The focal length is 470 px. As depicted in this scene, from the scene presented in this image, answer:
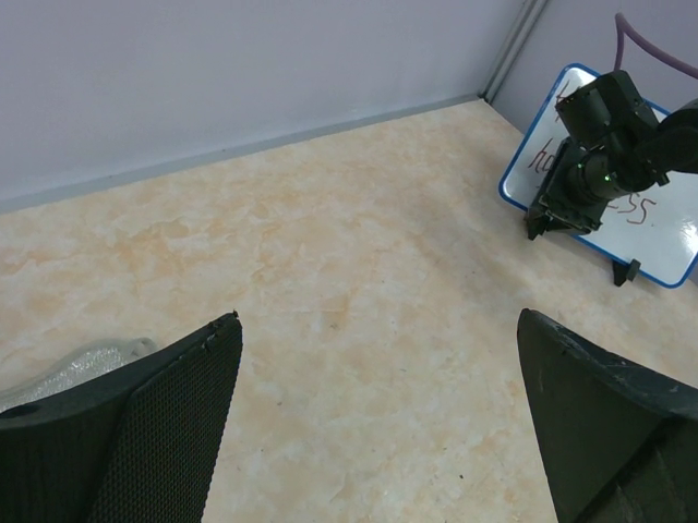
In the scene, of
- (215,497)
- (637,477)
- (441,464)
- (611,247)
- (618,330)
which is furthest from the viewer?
(611,247)

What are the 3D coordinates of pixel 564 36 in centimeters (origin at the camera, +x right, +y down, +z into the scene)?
(37.7, -39.4, 79.4)

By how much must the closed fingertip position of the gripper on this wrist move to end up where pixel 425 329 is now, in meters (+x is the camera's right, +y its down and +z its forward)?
(0.076, 0.056, 0.369)

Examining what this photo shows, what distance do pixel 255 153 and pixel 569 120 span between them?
1.253 feet

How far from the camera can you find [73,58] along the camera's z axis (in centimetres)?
44.0

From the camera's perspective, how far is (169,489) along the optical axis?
10.0 cm

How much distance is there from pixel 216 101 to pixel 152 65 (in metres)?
0.093

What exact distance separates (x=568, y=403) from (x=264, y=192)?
0.519 m

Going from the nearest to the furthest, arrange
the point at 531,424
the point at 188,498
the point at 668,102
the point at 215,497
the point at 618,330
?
the point at 188,498
the point at 215,497
the point at 531,424
the point at 618,330
the point at 668,102

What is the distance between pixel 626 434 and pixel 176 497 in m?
0.091

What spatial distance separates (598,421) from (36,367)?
0.435 meters

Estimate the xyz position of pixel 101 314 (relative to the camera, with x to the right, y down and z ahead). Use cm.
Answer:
(-22.2, 4.8, 43.9)

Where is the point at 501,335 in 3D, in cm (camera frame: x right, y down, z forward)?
(17.8, 8.6, 54.1)

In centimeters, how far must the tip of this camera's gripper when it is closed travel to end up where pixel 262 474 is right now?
29.5

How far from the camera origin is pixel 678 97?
691mm

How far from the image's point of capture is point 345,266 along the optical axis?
54.6 centimetres

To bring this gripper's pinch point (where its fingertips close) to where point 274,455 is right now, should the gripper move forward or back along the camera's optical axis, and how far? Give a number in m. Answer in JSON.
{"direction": "forward", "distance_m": 0.250}

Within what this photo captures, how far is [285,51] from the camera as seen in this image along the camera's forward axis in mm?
574

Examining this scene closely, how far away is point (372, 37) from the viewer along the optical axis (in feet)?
2.114

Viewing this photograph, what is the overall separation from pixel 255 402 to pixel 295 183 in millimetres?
292

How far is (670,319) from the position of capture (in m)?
0.635

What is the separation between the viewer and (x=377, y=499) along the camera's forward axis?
39.6 cm

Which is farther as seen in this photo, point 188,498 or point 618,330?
point 618,330

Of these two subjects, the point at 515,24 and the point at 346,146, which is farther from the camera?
the point at 515,24

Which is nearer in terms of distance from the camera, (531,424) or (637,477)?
(637,477)

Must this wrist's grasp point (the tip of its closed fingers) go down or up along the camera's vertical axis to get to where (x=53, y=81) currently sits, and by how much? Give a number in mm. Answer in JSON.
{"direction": "up", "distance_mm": 184}

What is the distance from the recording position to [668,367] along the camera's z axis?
580mm
